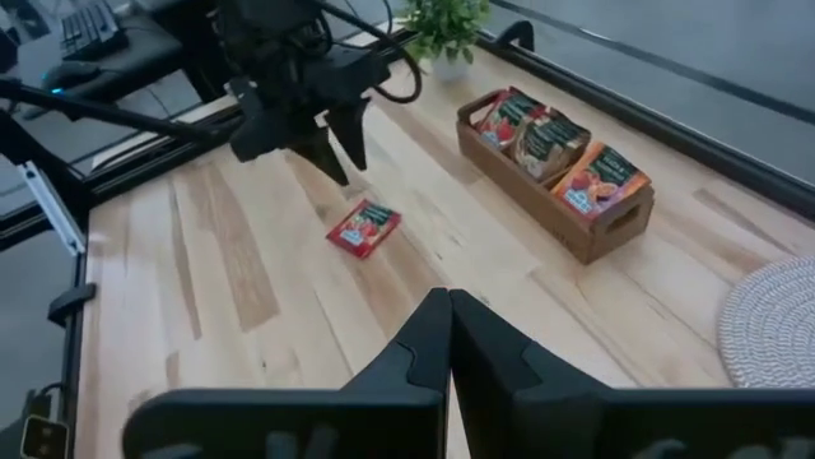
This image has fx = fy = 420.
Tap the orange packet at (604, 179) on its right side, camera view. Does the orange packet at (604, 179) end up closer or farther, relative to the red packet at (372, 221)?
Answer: closer
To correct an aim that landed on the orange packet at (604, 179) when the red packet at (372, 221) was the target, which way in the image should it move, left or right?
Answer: left
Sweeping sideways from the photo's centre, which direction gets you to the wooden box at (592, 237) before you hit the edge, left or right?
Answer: right
